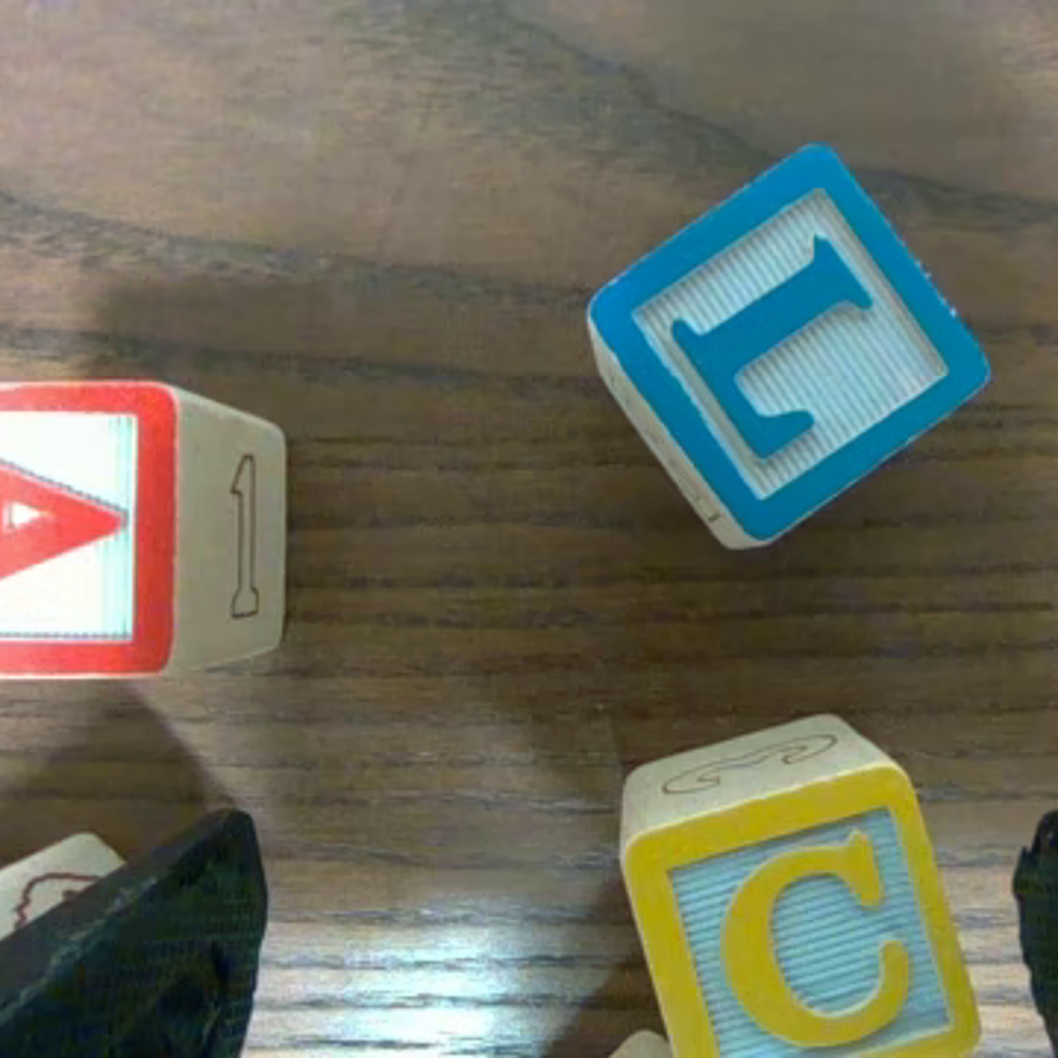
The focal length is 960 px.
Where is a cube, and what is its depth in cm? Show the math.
Position in the image: (42, 530)
Opposite edges: (86, 383), (86, 677)
Apparent size = 677 - 383 = 294 px
True size ≈ 2.9 cm
Distance = focal length × true size / apparent size = 960 × 2.9 / 294 = 9.5 cm
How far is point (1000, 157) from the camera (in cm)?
12.6
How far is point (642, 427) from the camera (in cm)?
11.5
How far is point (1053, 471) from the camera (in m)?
0.124
